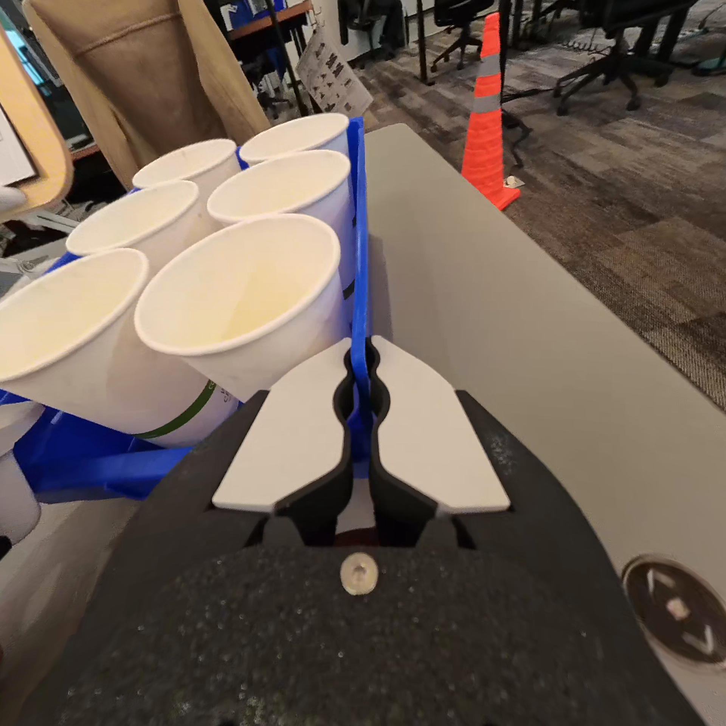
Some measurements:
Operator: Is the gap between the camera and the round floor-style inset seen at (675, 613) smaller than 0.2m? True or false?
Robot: true
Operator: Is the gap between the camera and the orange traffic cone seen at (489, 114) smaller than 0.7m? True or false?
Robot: false
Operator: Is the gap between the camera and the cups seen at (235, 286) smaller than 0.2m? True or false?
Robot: true
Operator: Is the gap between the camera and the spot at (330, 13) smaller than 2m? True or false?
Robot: false
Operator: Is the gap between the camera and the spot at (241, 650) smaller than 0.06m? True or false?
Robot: true
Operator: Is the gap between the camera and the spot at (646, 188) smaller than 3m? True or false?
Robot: true
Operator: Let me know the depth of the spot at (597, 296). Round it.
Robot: Estimated at 1.11m.
